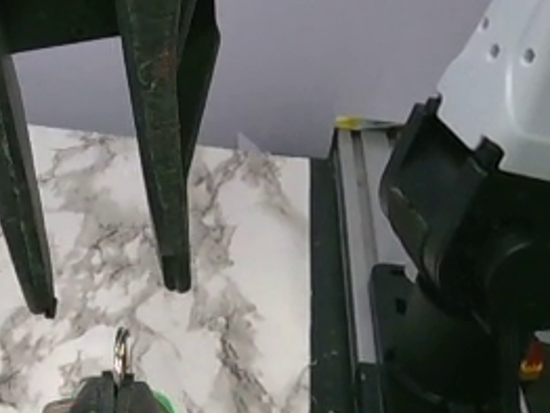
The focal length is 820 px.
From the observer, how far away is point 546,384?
479mm

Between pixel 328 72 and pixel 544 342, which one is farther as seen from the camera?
pixel 328 72

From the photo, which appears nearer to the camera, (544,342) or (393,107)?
(544,342)

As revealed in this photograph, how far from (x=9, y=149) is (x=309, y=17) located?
1.786ft

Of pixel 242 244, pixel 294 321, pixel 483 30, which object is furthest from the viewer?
pixel 242 244

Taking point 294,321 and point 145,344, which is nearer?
point 145,344

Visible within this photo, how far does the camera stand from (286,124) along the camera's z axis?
2.344 ft

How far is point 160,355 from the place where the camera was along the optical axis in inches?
17.45

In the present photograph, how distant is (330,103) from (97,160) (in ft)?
0.671

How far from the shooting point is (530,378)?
0.483 meters

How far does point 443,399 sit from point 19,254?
32.4cm

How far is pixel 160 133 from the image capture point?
0.151 m

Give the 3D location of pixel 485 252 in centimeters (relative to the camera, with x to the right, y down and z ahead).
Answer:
(8.7, 2.0, 36.2)

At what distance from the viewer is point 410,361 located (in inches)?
17.23

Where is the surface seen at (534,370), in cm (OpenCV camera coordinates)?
(14.7, 9.5, 48.8)

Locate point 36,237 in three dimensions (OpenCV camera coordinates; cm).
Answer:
(-4.4, 0.6, 14.9)

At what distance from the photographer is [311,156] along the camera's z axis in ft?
2.390

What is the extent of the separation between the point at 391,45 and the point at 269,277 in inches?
9.90

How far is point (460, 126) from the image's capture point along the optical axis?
0.368m

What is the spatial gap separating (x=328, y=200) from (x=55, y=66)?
0.250m

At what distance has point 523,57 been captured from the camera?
0.342 m

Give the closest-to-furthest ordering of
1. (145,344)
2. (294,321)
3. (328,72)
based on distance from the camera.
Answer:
(145,344) < (294,321) < (328,72)

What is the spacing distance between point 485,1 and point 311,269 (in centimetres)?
26.6
